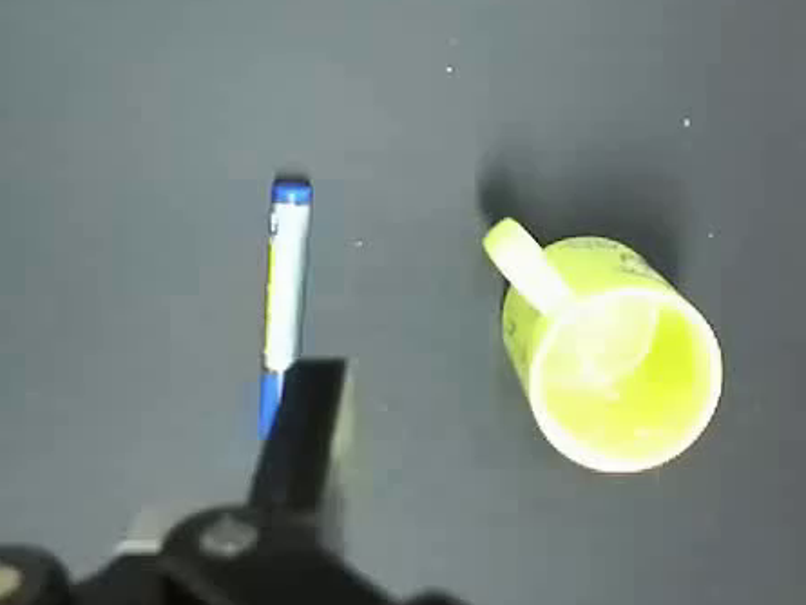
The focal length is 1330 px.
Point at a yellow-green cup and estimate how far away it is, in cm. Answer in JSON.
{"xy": [609, 339], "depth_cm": 66.0}
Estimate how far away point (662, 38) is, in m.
0.643
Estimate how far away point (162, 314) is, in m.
0.648
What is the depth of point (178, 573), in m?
0.111
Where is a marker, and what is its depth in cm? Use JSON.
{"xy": [294, 194], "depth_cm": 62.4}
